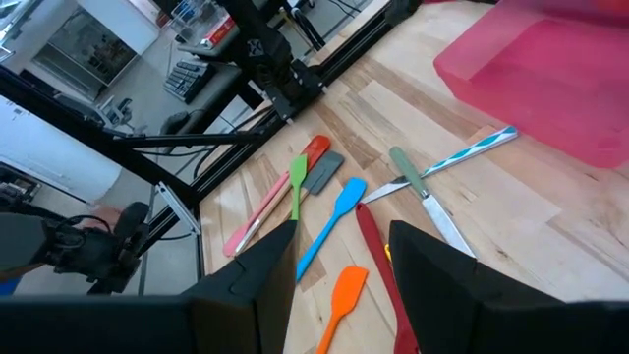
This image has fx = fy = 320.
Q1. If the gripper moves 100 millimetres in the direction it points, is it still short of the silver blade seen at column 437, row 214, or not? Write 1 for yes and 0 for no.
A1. 1

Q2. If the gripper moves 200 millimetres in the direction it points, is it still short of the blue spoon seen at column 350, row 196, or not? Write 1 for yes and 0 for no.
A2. 1

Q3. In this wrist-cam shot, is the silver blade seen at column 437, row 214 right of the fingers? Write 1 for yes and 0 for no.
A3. 1

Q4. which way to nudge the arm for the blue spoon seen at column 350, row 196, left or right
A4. right

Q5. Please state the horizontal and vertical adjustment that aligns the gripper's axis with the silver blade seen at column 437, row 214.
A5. right 143 millimetres; down 127 millimetres

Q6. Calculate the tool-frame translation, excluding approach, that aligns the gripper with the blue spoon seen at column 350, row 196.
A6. right 44 millimetres; down 146 millimetres

